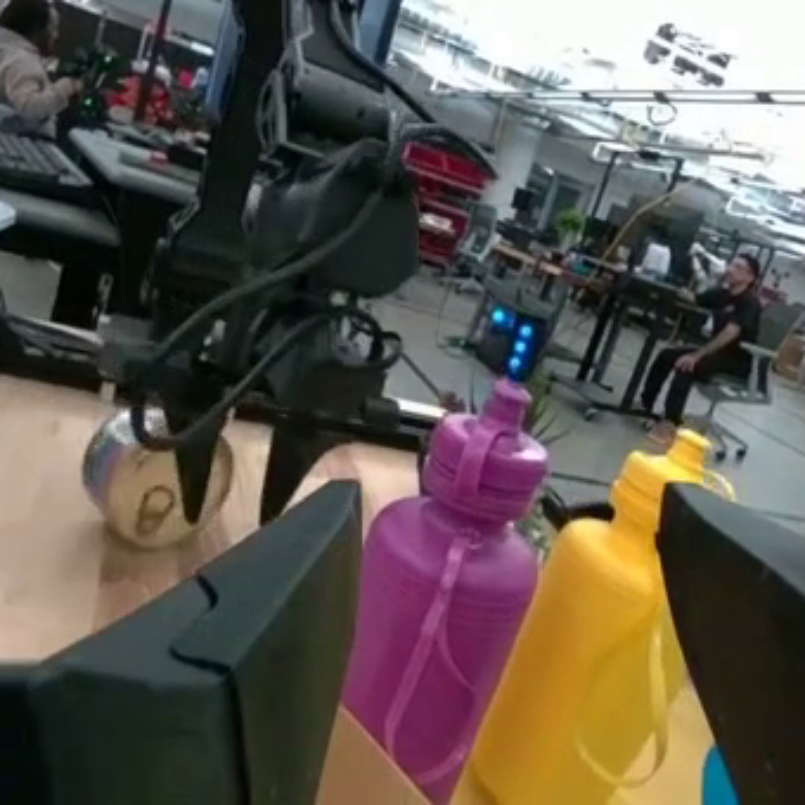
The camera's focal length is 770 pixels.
Suppose a pointer is wrongly resting on the purple bottle at pixel 451,564 instead of the yellow bottle at pixel 593,683. To fix it, should it slide left or right in the picture?
=> Right
Trimming one side off the image so that the tin can at pixel 131,474 stays in, which side goes, the left or right?
=> Right
Would the centre of the photo get closer to the tin can at pixel 131,474 if the tin can at pixel 131,474 were nudged slightly leftward?
=> No
A list sorted from nearest to farthest from the camera puts the purple bottle at pixel 451,564 before the tin can at pixel 131,474. Is that order correct or wrong?
=> Correct
Would it be incorrect to say the purple bottle at pixel 451,564 sits farther from the lens than the tin can at pixel 131,474?
=> Yes
Counting the purple bottle at pixel 451,564 and the yellow bottle at pixel 593,683, how many lie further left in the image than the yellow bottle at pixel 593,683: none or one?
=> One
